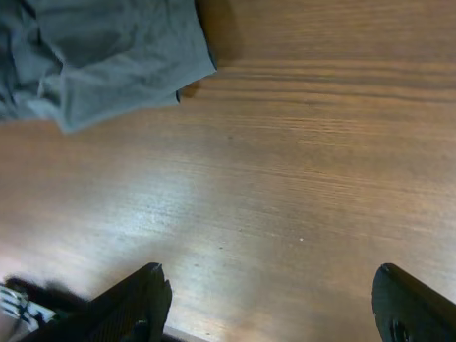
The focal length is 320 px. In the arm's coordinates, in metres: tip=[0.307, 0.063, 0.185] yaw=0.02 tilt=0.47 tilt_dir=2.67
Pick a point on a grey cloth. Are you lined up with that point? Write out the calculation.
Grey cloth: at (79, 55)
Spot straight below the gripper: (364, 161)
Error right in the picture: about -0.295 m
Error up in the picture: about 0.095 m
Picture right, in the arm's axes = (cos(yaw), sin(yaw)) = (cos(0.02), sin(0.02)) = (1.000, 0.020)
Picture up, in the arm's axes = (-sin(yaw), cos(yaw)) = (-0.020, 1.000)
Move = error right * picture right + error up * picture up = -0.295 * (1.000, 0.020) + 0.095 * (-0.020, 1.000) = (-0.297, 0.089) m
Target = tip + move = (0.307, 0.063) + (-0.297, 0.089) = (0.010, 0.152) m
Length of the move = sqrt((-0.297)^2 + 0.089^2) = 0.310 m
Lined up (within 0.02 m)? 0.310 >= 0.02, so no
